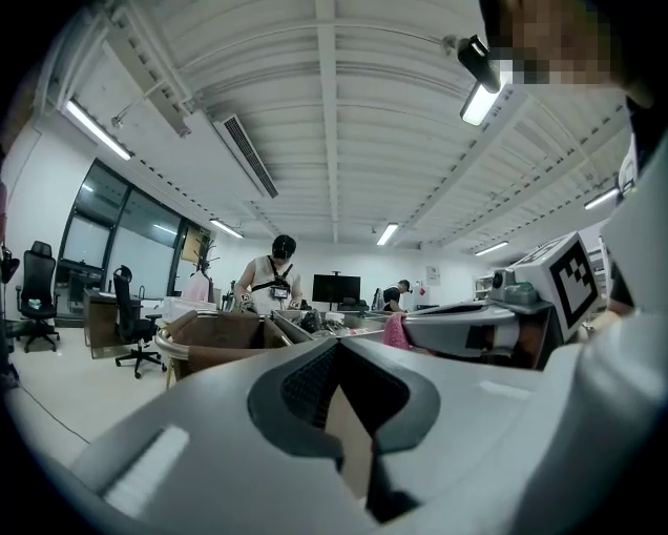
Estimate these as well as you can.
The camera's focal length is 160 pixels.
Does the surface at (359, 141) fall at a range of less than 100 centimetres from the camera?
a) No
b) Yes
a)
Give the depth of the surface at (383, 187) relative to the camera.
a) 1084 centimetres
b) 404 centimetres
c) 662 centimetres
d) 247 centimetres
d)
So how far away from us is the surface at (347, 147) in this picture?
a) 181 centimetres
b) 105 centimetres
a)
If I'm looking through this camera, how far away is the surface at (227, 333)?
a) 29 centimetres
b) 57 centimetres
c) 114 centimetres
b)
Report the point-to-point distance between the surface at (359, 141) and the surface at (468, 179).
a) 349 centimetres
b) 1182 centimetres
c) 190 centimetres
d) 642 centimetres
c)
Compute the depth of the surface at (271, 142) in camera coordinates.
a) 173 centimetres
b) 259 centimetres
a)
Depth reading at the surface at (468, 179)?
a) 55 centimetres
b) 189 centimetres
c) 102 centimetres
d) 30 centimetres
b)
